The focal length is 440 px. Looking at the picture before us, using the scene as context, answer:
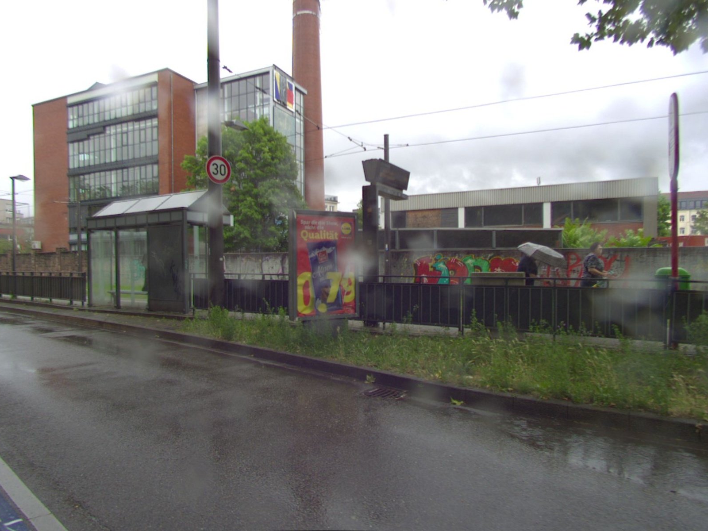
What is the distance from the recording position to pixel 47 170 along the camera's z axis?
43522 millimetres

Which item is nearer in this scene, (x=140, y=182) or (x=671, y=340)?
(x=671, y=340)

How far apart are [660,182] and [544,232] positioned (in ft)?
20.3

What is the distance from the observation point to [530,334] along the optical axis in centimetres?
730

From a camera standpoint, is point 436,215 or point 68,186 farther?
point 68,186

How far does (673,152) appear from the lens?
6614 mm

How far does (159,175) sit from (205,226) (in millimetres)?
30257

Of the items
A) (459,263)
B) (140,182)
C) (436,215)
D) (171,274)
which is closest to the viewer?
(171,274)

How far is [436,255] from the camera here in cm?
1753

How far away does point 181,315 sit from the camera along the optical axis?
1055 centimetres

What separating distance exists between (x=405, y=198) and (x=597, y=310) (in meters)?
4.27

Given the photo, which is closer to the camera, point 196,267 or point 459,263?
point 196,267

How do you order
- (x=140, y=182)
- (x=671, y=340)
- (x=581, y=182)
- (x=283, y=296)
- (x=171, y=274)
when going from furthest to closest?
(x=140, y=182), (x=581, y=182), (x=171, y=274), (x=283, y=296), (x=671, y=340)

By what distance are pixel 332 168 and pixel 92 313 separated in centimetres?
871

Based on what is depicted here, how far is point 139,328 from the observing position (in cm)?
965

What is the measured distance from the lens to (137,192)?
39165mm

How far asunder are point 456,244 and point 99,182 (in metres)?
37.1

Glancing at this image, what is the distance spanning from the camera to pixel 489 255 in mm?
16988

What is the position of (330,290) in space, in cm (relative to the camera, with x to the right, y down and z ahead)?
(-42, 43, 775)

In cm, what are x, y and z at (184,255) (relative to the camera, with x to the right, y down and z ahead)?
(-417, -22, 1061)

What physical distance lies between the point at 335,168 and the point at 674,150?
502 centimetres

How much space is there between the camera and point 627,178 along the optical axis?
68.4ft

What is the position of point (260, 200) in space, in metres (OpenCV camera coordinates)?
(-6.73, -4.54, 31.30)
